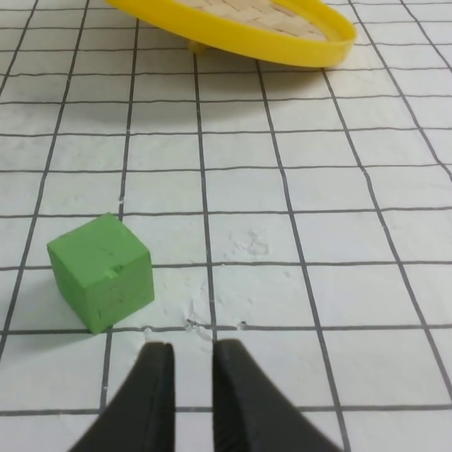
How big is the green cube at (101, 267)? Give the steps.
Real size ≈ 4.7 cm
Edges: (78, 228), (130, 314)
Size in the image = √((130 − 78)² + (314 − 228)²) = 100 px
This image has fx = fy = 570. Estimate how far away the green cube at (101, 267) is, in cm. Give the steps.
Distance from the camera = focal length × real size / size in the image = 570 × 4.7 / 100 = 26.8 cm
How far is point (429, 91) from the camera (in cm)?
40.8
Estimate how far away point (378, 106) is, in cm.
39.6
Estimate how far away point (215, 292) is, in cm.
27.8
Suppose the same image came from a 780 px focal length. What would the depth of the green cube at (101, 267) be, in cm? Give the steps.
Distance from the camera = focal length × real size / size in the image = 780 × 4.7 / 100 = 36.7 cm
